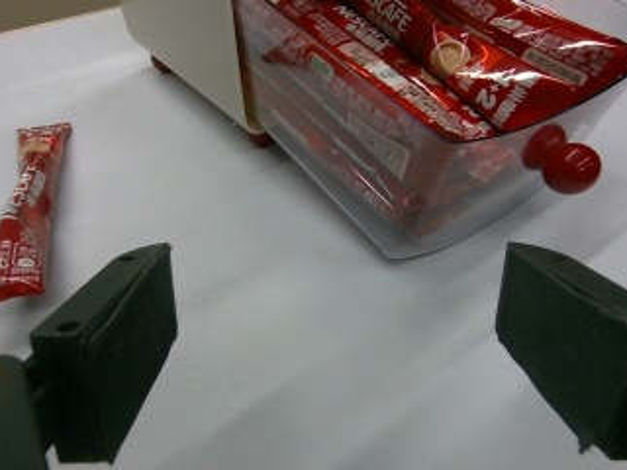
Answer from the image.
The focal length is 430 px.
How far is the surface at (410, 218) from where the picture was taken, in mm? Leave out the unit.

138

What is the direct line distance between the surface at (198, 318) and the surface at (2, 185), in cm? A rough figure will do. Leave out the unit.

14

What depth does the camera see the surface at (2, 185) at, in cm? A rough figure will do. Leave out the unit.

20

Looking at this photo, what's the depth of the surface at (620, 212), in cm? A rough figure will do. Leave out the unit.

18

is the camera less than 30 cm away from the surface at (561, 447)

Yep

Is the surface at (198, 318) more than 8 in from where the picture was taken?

Nope

